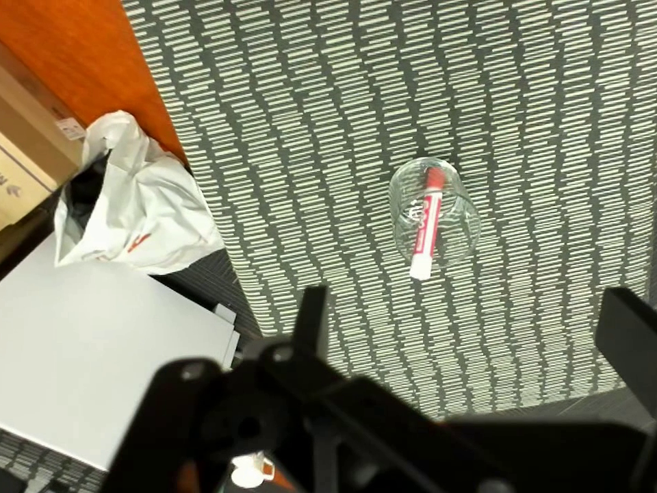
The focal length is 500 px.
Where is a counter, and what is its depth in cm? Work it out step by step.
Pixel: (542, 137)
Edge pixels: (211, 208), (651, 208)
Apparent span = 651 - 211 = 440 px
Physical span ~ 48.0 cm
Depth = focal length * physical span / apparent span = 500 * 48.0 / 440 = 54.5 cm
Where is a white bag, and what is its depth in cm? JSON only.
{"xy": [151, 211], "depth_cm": 96.4}
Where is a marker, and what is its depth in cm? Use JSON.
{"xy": [428, 218], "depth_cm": 48.8}
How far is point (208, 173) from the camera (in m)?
0.511
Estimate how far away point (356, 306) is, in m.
0.604
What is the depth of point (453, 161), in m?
0.518
